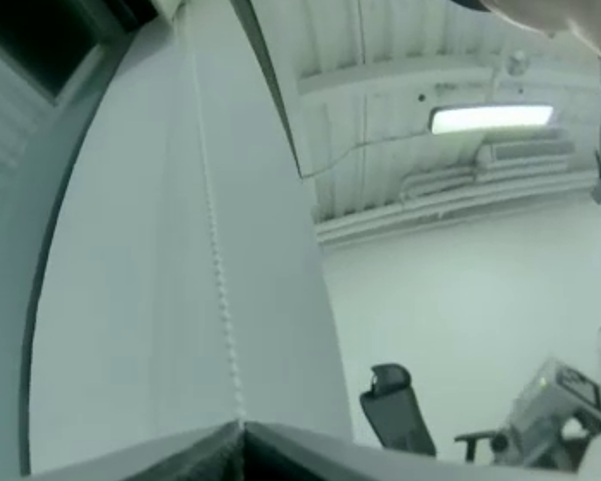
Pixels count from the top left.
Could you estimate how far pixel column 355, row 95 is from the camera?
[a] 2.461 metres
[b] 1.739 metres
b
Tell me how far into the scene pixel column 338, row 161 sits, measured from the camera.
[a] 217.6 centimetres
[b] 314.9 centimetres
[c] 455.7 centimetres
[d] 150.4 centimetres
a
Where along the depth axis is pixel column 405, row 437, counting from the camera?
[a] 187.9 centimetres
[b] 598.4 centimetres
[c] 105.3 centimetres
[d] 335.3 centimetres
c
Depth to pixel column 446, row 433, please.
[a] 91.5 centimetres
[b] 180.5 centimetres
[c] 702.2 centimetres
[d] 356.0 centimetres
b
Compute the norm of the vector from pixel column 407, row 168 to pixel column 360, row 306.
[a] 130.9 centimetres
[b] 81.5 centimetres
a
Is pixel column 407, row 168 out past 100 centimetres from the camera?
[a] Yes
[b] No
a
